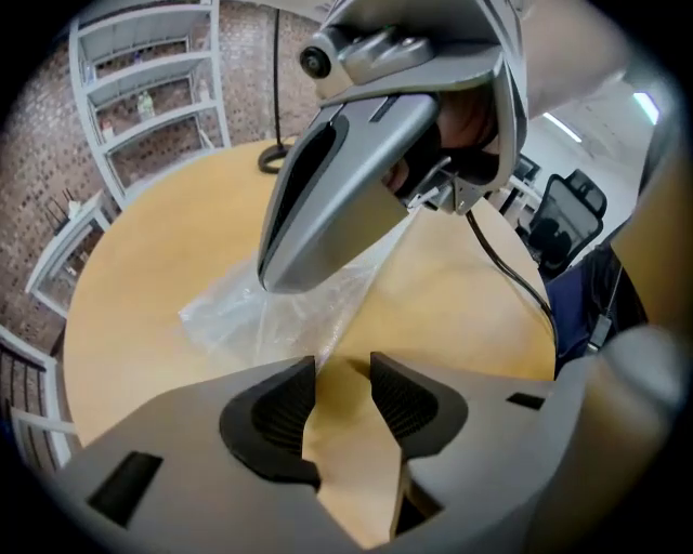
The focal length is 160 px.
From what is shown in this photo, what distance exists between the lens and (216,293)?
0.128 metres

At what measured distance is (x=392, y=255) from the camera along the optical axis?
0.178 metres

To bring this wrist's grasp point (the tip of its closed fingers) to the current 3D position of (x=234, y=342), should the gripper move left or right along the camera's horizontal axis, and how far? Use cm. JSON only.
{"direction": "left", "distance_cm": 9.8}

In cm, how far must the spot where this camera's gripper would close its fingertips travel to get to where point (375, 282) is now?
6.8

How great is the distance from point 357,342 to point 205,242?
20.7cm

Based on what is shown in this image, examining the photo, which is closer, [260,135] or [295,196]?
[295,196]

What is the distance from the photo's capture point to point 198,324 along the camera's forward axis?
11.4 cm

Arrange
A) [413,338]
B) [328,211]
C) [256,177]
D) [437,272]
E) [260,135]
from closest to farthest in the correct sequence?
[328,211] → [413,338] → [437,272] → [256,177] → [260,135]

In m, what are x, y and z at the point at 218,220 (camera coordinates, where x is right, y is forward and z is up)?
(-0.175, 0.188, 0.076)

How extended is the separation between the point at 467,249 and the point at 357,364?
0.218 metres

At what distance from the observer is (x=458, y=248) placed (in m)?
0.204

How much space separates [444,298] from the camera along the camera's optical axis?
0.155 m

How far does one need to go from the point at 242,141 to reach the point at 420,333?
8.207 feet

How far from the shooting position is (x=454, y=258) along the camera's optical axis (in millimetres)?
191

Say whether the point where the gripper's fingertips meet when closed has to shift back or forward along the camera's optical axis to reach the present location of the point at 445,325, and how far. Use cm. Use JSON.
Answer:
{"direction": "forward", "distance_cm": 2.8}

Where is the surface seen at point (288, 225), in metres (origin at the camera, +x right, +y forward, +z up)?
(-0.031, 0.085, 0.027)

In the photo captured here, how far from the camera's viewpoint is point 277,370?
69 millimetres

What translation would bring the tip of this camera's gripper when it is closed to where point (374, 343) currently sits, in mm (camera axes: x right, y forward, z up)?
(16, 15, -3)

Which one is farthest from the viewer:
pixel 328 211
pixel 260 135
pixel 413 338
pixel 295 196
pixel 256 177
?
pixel 260 135

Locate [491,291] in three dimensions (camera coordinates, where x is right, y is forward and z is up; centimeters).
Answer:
(18.5, 16.6, -2.2)

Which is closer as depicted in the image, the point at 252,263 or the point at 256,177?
the point at 252,263

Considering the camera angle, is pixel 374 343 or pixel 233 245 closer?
pixel 374 343

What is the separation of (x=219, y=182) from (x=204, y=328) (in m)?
0.308

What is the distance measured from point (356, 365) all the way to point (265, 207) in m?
0.225

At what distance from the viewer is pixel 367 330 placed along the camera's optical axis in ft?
0.429

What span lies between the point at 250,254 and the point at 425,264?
0.193 m

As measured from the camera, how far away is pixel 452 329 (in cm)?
13.5
